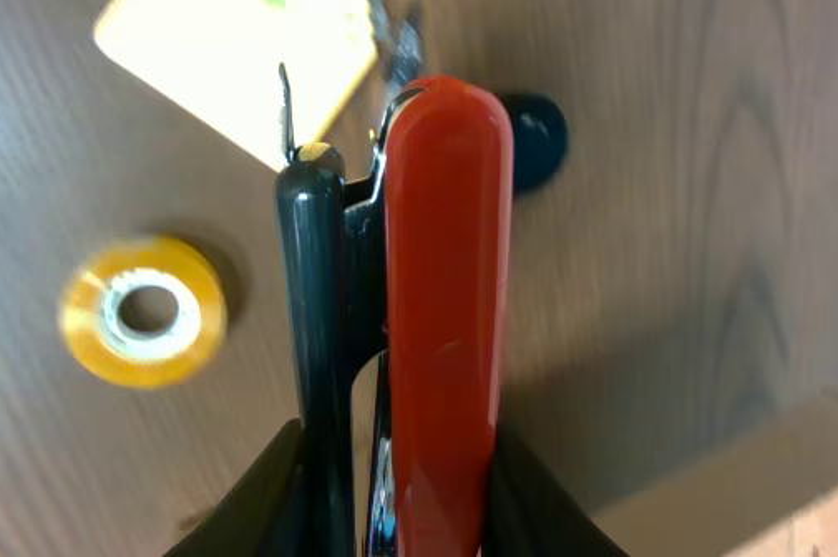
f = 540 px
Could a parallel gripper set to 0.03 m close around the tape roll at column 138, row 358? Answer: no
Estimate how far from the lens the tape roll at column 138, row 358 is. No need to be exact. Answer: In this image, the depth of the tape roll at column 138, row 358 is roughly 0.20 m.
